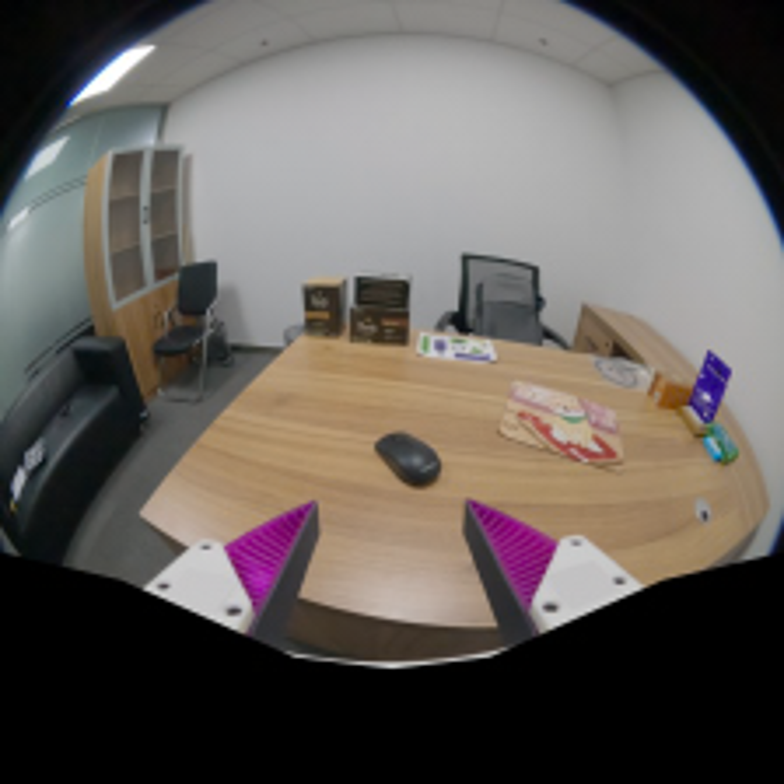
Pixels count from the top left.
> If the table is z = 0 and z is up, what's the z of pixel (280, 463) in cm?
0.0 centimetres.
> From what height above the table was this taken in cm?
33.4 centimetres.
